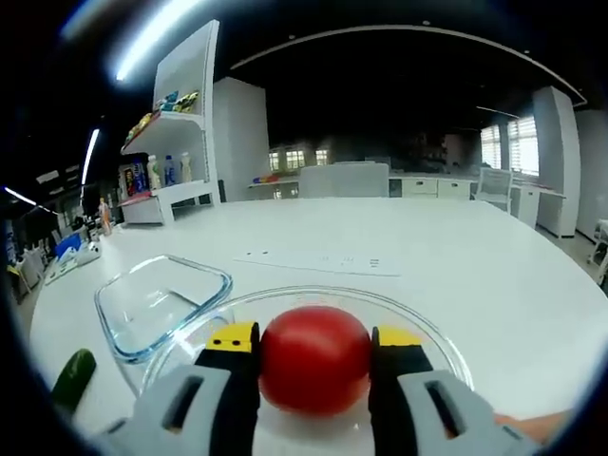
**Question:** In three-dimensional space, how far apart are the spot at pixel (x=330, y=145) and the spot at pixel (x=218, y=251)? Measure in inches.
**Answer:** ~135.6 in

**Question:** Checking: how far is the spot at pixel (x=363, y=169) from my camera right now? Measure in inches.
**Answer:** ~34.6 in

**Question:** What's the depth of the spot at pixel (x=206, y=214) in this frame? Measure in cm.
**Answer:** ~84.1 cm

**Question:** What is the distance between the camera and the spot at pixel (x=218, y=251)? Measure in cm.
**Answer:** ~39.9 cm

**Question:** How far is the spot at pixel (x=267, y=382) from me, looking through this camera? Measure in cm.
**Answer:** ~7.4 cm

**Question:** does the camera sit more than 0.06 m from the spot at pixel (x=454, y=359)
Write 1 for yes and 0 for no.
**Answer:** 1

